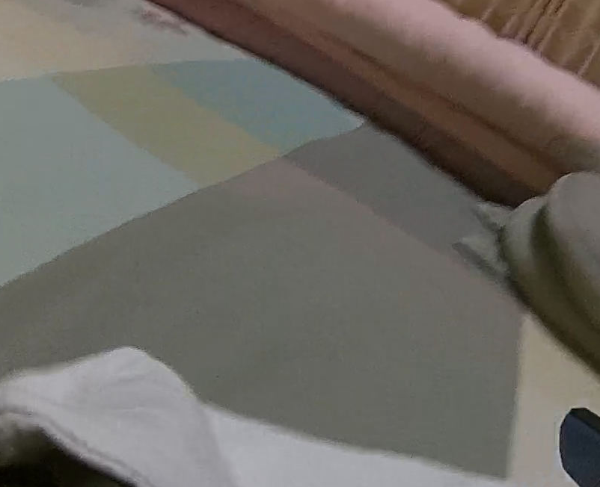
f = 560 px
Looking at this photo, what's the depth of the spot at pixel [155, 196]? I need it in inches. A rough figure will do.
13 in.
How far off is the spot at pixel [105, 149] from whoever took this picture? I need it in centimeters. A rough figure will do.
34 cm.
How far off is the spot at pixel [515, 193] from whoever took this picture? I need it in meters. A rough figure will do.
0.65 m.
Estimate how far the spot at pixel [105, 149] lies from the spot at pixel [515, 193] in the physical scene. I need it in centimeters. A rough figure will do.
49 cm.
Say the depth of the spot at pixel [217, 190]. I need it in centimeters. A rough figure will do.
36 cm.
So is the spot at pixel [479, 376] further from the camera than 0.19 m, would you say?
Yes.
